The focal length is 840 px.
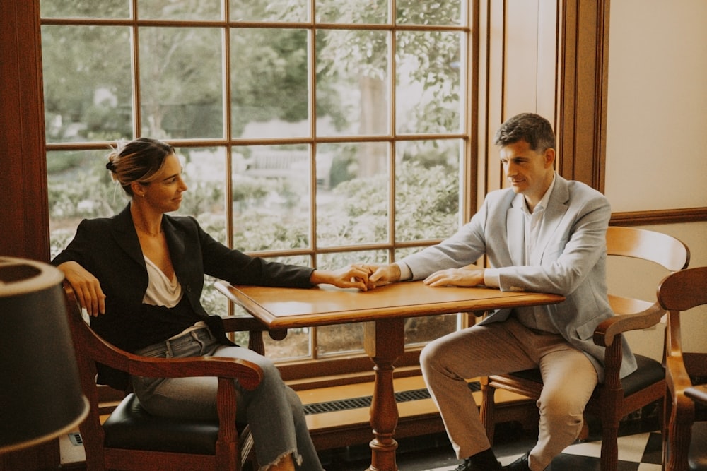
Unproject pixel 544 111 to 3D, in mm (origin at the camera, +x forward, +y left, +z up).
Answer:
(3432, -784, 510)

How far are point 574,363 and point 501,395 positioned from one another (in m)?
0.90

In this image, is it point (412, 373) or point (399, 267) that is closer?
point (399, 267)

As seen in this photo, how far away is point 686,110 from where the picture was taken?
3701 millimetres

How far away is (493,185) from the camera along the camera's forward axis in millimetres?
3584

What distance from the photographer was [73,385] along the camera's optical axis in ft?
3.54

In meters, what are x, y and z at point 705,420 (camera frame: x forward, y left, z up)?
(2.46, -1.04, -0.55)

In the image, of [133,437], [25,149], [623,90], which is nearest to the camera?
[133,437]

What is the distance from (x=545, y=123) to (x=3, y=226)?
6.11ft

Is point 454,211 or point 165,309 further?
point 454,211

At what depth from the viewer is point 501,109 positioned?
3553mm

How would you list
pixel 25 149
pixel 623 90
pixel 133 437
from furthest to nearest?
pixel 623 90
pixel 25 149
pixel 133 437

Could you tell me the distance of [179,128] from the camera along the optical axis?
3.18 meters

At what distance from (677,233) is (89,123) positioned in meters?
2.55

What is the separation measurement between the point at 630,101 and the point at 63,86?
2.29 m

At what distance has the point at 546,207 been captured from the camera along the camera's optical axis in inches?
115

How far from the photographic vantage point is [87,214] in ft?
10.1

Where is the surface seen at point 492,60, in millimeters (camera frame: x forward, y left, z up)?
(3582, -595, 751)

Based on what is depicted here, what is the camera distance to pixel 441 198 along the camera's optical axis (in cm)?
367

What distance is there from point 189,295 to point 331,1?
1.40m

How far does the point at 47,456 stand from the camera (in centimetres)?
293

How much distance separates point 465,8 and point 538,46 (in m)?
0.40

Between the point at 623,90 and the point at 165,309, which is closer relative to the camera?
the point at 165,309
